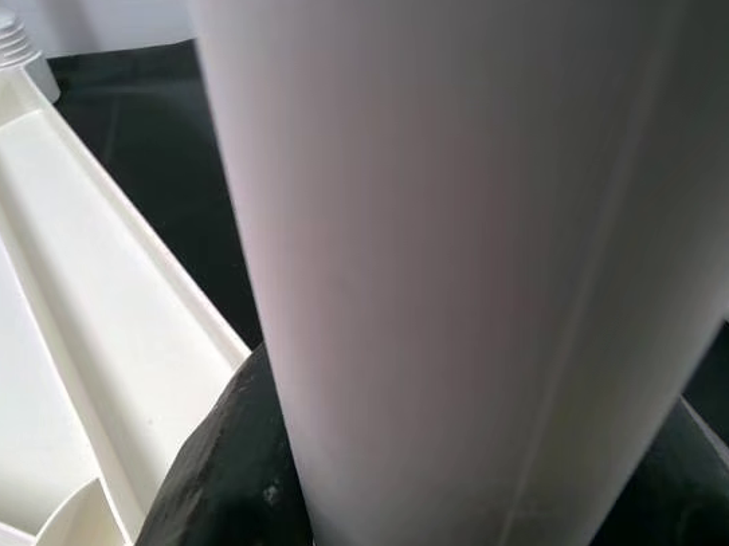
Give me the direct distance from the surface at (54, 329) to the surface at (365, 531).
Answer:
Looks like 242 millimetres.
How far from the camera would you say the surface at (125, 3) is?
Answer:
It's 500 millimetres away.
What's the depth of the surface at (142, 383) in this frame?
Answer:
It's about 223 millimetres away.
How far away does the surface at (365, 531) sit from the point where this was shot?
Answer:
Roughly 58 millimetres.
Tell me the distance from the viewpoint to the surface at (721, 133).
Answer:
Its depth is about 41 millimetres.
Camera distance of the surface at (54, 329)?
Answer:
It's about 253 millimetres away.
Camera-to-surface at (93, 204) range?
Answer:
The camera is 341 millimetres from the surface at (93, 204).
